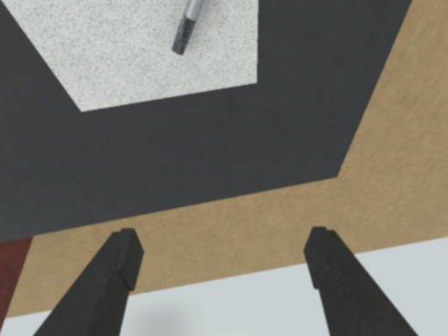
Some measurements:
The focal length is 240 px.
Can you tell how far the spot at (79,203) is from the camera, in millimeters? Maybe 527 millimetres.
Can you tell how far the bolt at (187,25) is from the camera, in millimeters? Maybe 258 millimetres.
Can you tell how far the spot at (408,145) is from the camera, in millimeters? Maybe 1862 millimetres.
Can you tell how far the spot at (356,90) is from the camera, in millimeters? Maybe 387 millimetres.
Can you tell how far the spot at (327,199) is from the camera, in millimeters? Maybe 2403 millimetres.
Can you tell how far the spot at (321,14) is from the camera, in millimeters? Maybe 288 millimetres.
